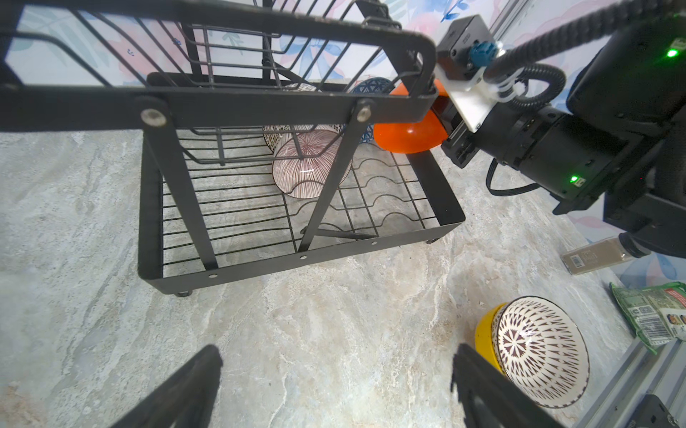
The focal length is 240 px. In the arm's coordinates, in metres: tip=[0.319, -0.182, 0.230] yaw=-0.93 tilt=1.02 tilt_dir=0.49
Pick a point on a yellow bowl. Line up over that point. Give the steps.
Yellow bowl: at (484, 327)
Going straight down, the gripper lands at: (287, 368)
Error right in the picture ≈ 0.249 m
Error up in the picture ≈ 0.043 m
Picture right, in the arm's axes = (cos(yaw), sin(yaw)) = (cos(-0.93), sin(-0.93)) = (0.598, -0.802)
Picture up, in the arm's axes = (-sin(yaw), cos(yaw)) = (0.802, 0.598)
Move = error right · picture right + error up · picture up = 0.249 · (0.598, -0.802) + 0.043 · (0.802, 0.598) = (0.183, -0.174) m
Goal = tip + move = (0.319, -0.182) + (0.183, -0.174) = (0.502, -0.356) m
Distance to move = √(0.183² + (-0.174)²) = 0.253 m
Lined up before the move (within 0.02 m)? 0.253 ≥ 0.02, so no
